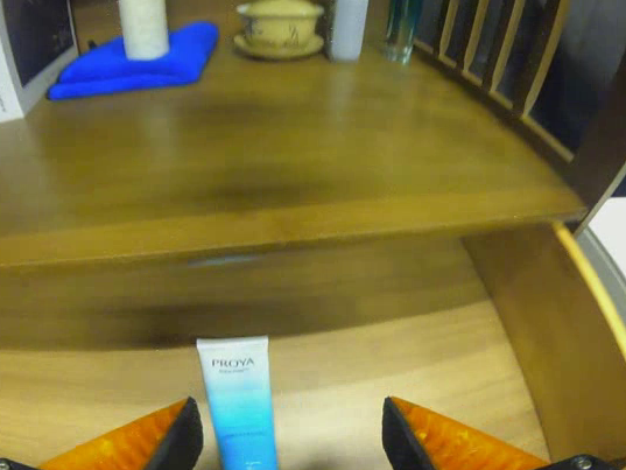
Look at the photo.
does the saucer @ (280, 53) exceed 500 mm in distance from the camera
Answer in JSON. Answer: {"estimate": false}
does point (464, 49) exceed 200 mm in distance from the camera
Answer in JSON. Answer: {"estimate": true}
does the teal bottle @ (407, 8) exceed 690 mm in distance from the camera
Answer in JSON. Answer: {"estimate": false}
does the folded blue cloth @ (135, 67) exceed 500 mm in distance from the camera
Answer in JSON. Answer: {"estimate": false}
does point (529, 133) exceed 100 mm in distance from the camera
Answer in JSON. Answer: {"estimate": true}
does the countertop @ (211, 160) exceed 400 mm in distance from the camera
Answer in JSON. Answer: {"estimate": false}
